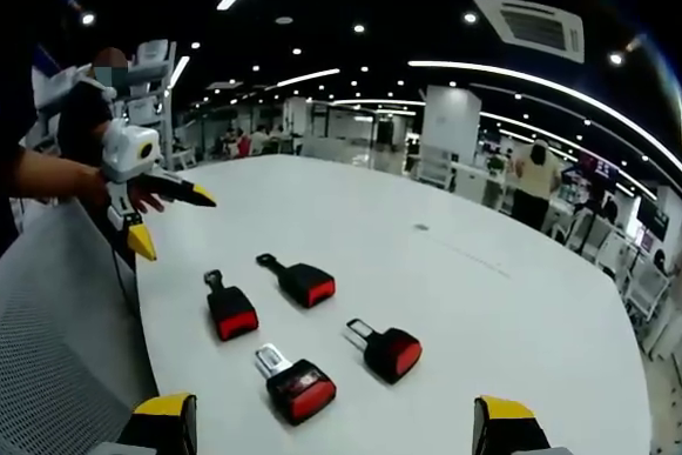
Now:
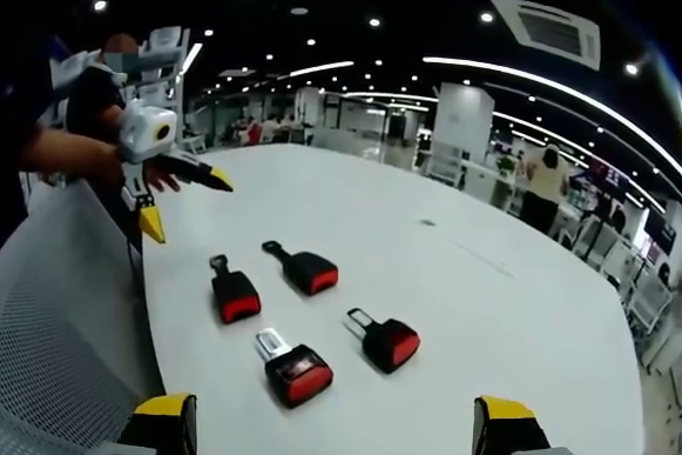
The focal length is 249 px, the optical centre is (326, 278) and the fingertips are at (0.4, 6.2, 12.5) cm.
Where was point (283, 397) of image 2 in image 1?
[286, 415]
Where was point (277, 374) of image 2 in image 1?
[279, 391]
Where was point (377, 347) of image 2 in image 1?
[379, 357]
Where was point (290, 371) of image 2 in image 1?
[292, 387]
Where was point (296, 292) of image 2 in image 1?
[293, 305]
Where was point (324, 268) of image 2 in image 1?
[320, 279]
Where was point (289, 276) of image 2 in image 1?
[285, 289]
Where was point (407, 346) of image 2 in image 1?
[410, 354]
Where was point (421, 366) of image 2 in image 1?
[425, 373]
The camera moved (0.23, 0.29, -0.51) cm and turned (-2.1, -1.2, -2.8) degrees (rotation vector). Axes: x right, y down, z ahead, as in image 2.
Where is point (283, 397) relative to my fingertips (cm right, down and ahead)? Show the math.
Match in image 1: (286, 415)
Lens distortion: too large to triangulate
Depth ≈ 20.4 cm
Right of the camera ≈ -3.8 cm
Down from the camera ≈ 10.8 cm
Offset = (right, down, depth) − fingertips = (-3.8, 10.8, 20.4) − (0.4, 6.2, 12.5) = (-4.2, 4.6, 7.9) cm
Is that point where the fingertips would close? no
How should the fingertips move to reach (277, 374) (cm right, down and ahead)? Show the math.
Match in image 1: (279, 391)
Lens distortion: small
Corrected for the turn = (279, 391) rotated by (2.1, 1.2, 2.8) degrees = (280, 378)
Parallax in y = 378 − 374 = 4 px, too small to triangulate
Depth ≈ 20.6 cm
Right of the camera ≈ -4.3 cm
Down from the camera ≈ 8.5 cm
Offset = (right, down, depth) − fingertips = (-4.3, 8.5, 20.6) − (0.4, 6.2, 12.5) = (-4.7, 2.3, 8.1) cm
Is that point where the fingertips would close? no
